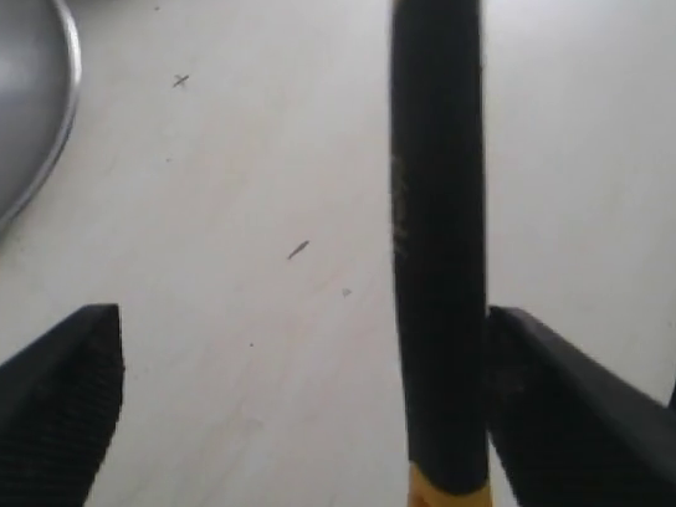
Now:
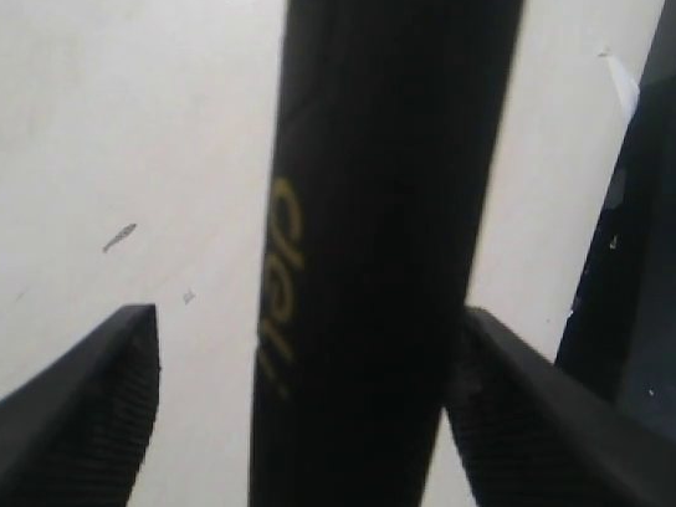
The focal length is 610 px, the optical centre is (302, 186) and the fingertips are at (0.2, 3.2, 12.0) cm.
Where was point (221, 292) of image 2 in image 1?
[369, 290]
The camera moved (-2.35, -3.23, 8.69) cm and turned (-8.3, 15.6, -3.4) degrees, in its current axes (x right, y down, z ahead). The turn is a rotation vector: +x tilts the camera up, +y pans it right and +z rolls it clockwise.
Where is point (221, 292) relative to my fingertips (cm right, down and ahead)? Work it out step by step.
Same point in image 1: (369, 290)
Lens distortion: small
With the camera's turn undone = (369, 290) rotated by (8.3, -15.6, 3.4) degrees = (198, 199)
Disparity in y = 199 - 292 = -93 px
Pixels from centre = 199 - 186 = 13 px
Depth = (focal length × move down - pixels from centre × move ahead) / disparity = (610 × (-3.23) - 13 × 8.69) / (-93) = (-1970.3 - 112.97) / (-93) = -2083.27 / (-93) = 22.4 cm
Right of the camera = (x - centre x) × depth / focal length = (221 - 302) × 22.4 / 610 = -3.0 cm
Down from the camera = (y - centre y) × depth / focal length = (292 - 186) × 22.4 / 610 = 3.9 cm
From the fingertips = (right, down, depth) - fingertips = (-3.0, 3.9, 22.4) - (0.2, 3.2, 12.0) = (-3.2, 0.7, 10.4) cm
Would closing now pinch that exact spot? no
